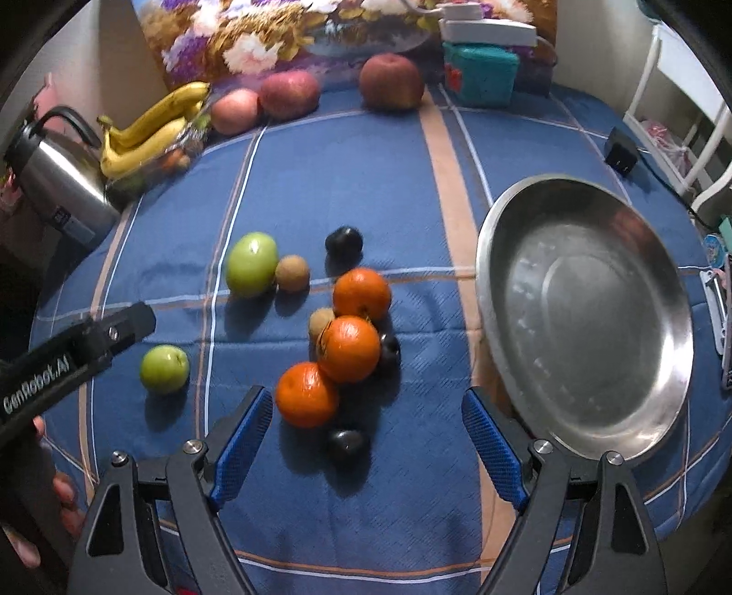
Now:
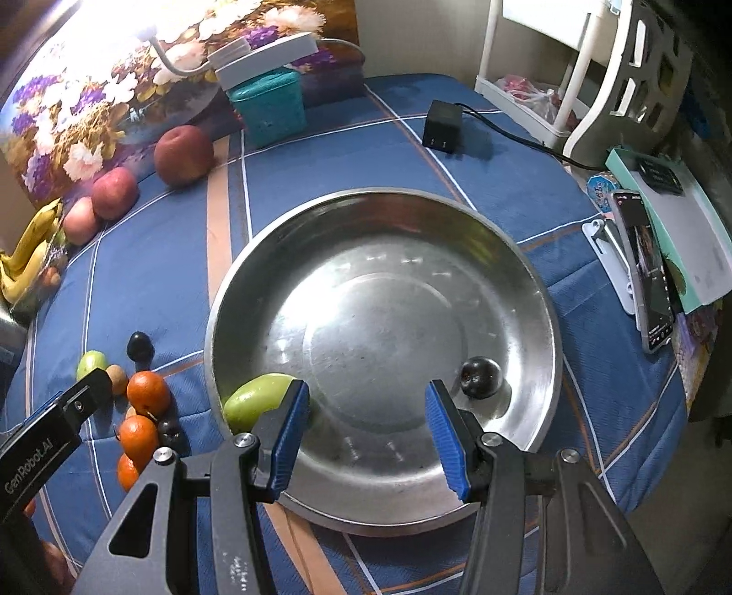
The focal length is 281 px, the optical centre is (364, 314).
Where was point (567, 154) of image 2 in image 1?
[695, 209]
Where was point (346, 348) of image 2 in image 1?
[571, 307]
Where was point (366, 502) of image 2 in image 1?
[579, 444]
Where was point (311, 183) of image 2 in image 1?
[530, 157]
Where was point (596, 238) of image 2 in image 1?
[707, 285]
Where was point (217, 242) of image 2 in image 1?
[447, 174]
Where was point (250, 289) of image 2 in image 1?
[509, 227]
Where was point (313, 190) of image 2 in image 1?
[534, 164]
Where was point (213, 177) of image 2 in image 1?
[426, 114]
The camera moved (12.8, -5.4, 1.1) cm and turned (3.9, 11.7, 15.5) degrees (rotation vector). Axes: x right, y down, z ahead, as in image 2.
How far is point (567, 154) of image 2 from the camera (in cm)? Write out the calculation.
Match in image 1: (695, 209)
Lens distortion: too large to triangulate
Depth ≈ 25.8 cm
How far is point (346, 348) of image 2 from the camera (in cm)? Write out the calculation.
Match in image 1: (571, 307)
Lens distortion: too large to triangulate
Depth ≈ 19.1 cm
